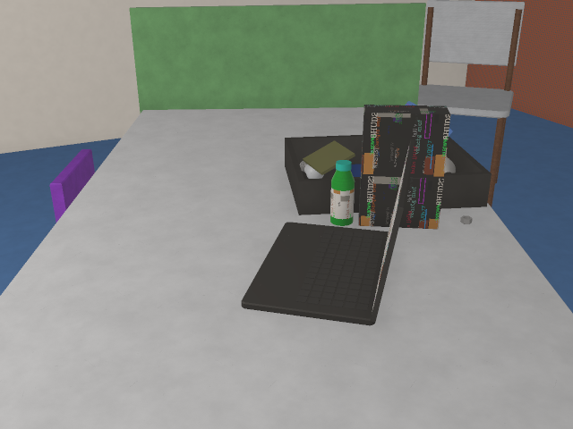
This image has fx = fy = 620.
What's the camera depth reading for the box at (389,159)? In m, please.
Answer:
1.18 meters
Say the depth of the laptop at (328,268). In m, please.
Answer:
1.06 meters
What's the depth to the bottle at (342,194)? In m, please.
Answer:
1.22 meters
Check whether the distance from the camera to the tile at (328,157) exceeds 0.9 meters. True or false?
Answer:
true
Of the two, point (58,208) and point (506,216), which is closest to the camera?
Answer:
point (58,208)
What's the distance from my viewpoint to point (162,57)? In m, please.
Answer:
2.01 meters
